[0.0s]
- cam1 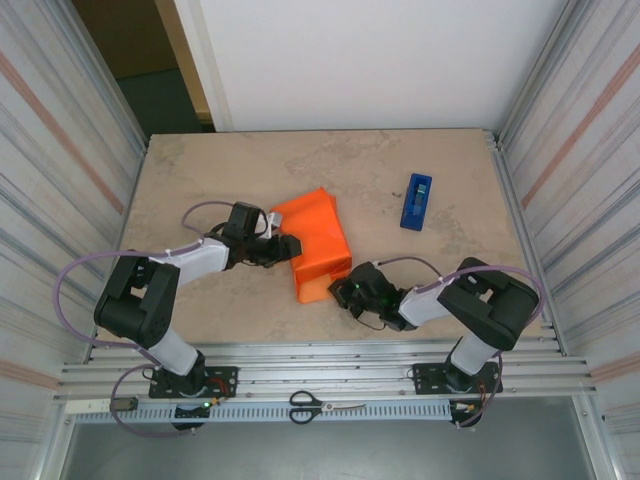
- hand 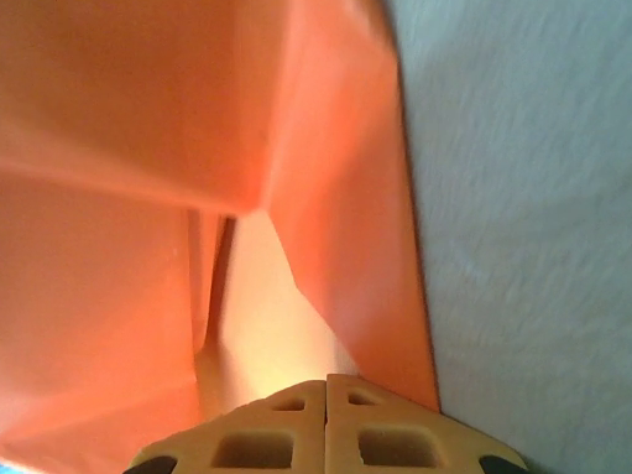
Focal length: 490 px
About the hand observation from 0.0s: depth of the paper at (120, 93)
approximately 0.081 metres
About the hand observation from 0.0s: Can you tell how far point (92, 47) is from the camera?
approximately 0.076 metres
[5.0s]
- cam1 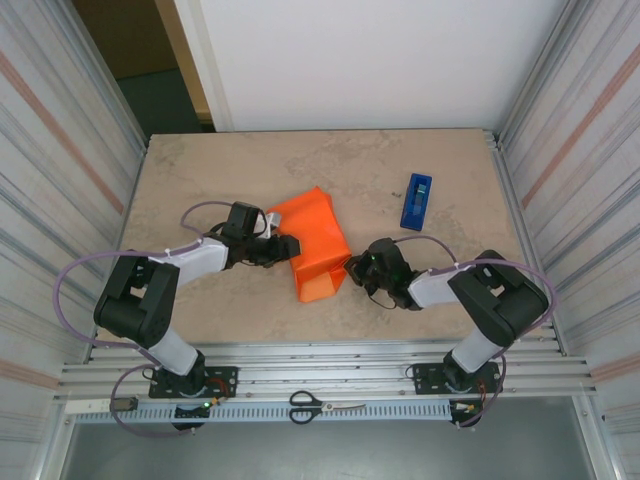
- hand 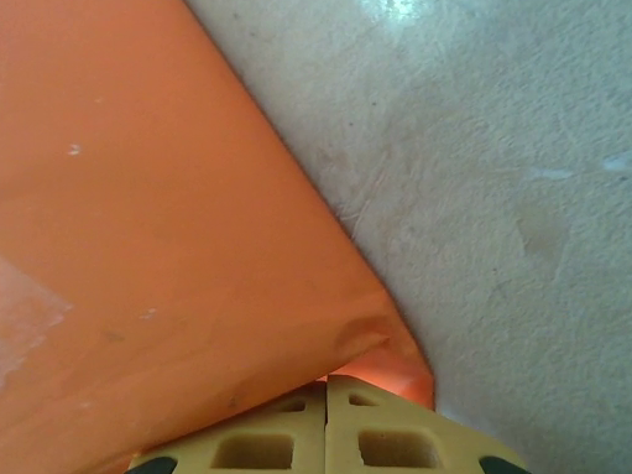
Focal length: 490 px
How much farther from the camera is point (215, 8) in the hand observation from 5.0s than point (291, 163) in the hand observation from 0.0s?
0.041 metres
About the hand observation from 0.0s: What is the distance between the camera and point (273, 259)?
approximately 0.104 metres
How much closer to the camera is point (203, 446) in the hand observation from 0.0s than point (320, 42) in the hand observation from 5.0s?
0.026 metres
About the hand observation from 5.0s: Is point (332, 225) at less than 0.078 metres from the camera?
no
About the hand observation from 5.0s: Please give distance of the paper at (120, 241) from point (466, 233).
approximately 0.056 metres
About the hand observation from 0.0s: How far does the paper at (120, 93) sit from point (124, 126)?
approximately 0.005 metres
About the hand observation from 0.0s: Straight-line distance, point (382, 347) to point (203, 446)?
approximately 0.031 metres
